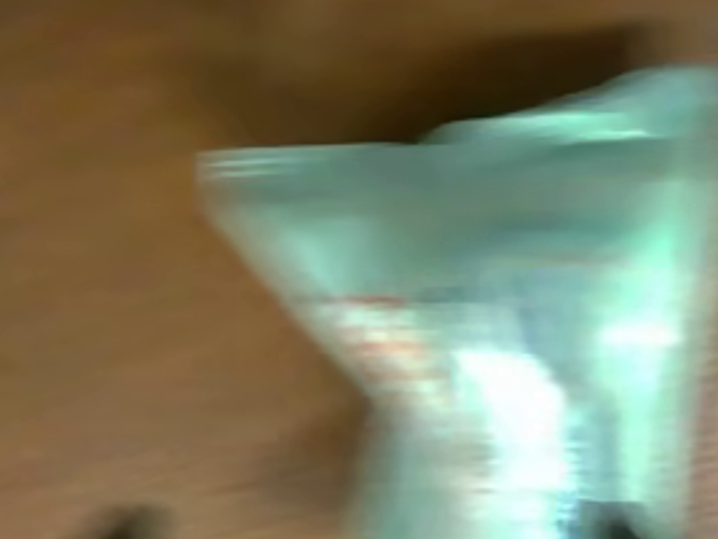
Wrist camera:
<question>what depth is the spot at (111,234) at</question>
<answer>18.8cm.</answer>
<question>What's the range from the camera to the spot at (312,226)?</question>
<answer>17.2cm.</answer>
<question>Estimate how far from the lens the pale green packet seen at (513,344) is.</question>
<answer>16.6cm.</answer>
